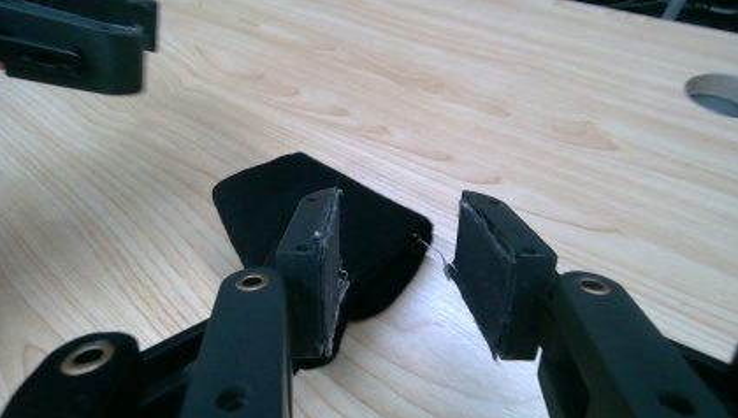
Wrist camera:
<question>Estimate how far from the lens the point at (417, 158) is.</question>
<answer>Roughly 0.241 m</answer>
<question>What's the z-distance of the point at (201, 23) from the camera?</question>
<answer>Roughly 0.387 m</answer>
<question>Of the two, the point at (658, 308) and the point at (480, 155), which one is farther back?</question>
<answer>The point at (480, 155)</answer>
<question>is the point at (137, 202) nearer to camera compared to the point at (180, 67)</question>
<answer>Yes</answer>
<question>How far is the point at (64, 317) from me, looking through this camera?</question>
<answer>Roughly 0.193 m</answer>
<question>How far apart, point to point, are the point at (480, 155) and the point at (201, 23)?</question>
<answer>Roughly 0.323 m</answer>
